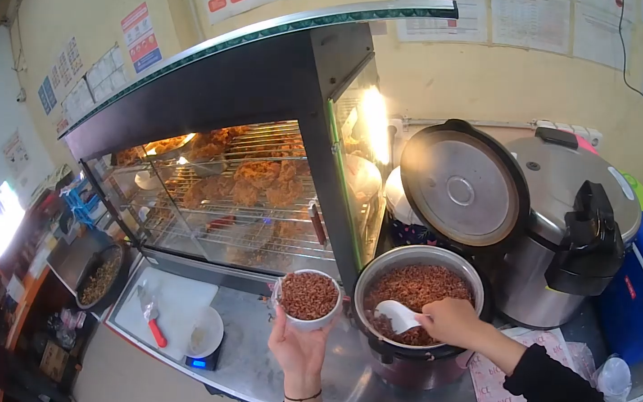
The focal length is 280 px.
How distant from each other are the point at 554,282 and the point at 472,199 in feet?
0.71

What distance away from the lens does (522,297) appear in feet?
1.58

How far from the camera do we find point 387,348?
1.276 ft

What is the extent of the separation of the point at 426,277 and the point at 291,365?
33.4 cm

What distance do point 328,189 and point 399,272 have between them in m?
0.27

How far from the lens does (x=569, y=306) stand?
0.42m

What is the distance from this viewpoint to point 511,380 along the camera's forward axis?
256 mm

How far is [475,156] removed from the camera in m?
0.39

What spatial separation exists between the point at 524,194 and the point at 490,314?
1.257 feet

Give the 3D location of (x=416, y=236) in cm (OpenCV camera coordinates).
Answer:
(23.7, 8.7, 66.3)

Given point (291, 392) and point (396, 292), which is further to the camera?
point (396, 292)

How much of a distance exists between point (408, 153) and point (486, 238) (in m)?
0.23

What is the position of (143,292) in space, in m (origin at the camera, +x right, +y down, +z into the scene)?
(-0.688, 0.324, 0.853)

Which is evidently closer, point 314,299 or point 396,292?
point 314,299

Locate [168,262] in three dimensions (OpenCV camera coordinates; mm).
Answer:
(-581, 216, 913)

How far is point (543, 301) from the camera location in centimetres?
44.9

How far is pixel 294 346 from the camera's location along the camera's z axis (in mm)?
331

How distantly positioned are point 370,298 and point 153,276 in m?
0.90

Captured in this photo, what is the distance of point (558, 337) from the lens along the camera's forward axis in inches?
16.60

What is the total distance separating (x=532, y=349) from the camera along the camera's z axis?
0.26m
